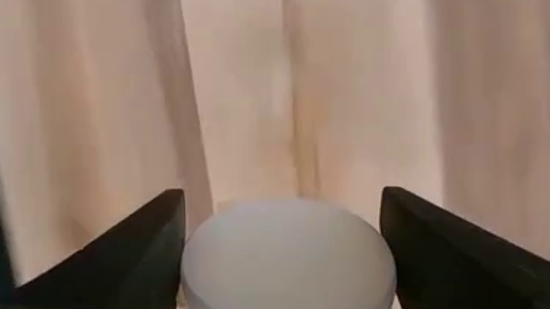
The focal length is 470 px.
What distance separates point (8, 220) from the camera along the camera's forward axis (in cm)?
19.9

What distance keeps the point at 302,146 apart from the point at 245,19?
0.168ft

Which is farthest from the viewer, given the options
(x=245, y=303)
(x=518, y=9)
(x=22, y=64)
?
(x=22, y=64)

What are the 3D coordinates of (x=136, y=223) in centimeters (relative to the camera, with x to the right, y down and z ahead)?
(-2.5, 1.2, 8.5)

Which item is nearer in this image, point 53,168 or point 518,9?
point 518,9

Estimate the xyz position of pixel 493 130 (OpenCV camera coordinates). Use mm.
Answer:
(77, -9, 171)

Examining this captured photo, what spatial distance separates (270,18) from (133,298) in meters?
0.123

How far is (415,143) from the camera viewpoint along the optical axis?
0.574ft

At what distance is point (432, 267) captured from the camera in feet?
0.280

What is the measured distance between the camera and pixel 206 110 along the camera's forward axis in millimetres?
179

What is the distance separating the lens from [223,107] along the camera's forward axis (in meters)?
0.179

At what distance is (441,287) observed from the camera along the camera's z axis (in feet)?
0.270

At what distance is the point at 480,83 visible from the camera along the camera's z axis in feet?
0.551

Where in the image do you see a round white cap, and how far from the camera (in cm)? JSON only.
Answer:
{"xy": [289, 270], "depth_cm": 9.1}

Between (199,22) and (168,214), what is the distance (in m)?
0.102

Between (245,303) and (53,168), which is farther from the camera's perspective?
(53,168)

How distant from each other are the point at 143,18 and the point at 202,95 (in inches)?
1.43

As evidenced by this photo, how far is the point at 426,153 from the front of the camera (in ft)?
0.576
